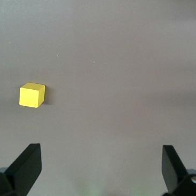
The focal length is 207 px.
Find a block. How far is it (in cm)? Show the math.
Position in the image: (32, 95)
Endpoints: (19, 93), (44, 96)
Apparent size = √((44 − 19)² + (96 − 93)²) = 25 px
Physical size ≈ 6.5 cm
Depth = focal length × physical size ÷ apparent size = 207 × 6.5 ÷ 25 = 53.8 cm
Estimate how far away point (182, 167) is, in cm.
11.8
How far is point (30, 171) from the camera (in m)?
0.133
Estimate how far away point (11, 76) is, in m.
0.572
